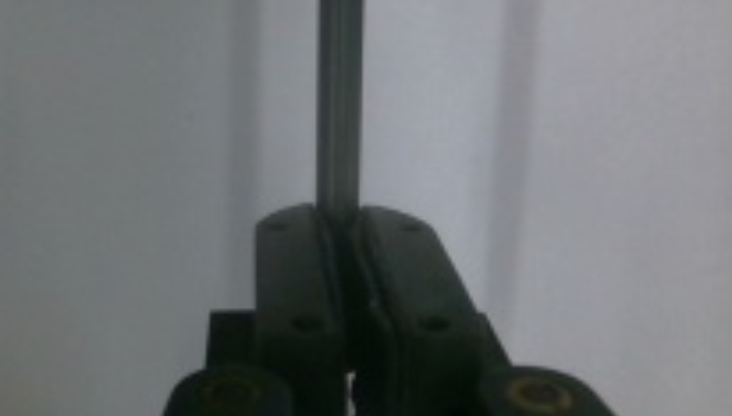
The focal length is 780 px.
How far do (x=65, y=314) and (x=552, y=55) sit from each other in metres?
0.116

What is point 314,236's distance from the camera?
9.1 centimetres

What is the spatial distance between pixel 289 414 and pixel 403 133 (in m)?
0.106

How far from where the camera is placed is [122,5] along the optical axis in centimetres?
15.6

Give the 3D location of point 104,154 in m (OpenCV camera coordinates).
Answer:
(-0.055, -0.011, 0.159)

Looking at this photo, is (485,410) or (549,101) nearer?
(485,410)

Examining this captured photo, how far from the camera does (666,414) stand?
0.568ft

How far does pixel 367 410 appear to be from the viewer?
82mm

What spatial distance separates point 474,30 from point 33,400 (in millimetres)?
123

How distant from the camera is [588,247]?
0.553 feet

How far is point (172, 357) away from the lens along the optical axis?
0.164 metres

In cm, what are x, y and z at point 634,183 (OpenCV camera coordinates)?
(5.5, -0.5, 16.8)

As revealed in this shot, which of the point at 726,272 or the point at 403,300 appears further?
the point at 726,272

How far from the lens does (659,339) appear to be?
17.2 cm

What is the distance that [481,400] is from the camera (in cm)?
6.8

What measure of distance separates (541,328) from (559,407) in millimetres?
104

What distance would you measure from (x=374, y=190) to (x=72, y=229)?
0.065m

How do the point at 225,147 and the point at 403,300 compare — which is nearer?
the point at 403,300

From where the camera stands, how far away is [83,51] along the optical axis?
0.513 ft

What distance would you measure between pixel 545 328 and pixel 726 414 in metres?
0.043

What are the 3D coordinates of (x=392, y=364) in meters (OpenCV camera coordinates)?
(0.002, 0.015, 0.074)
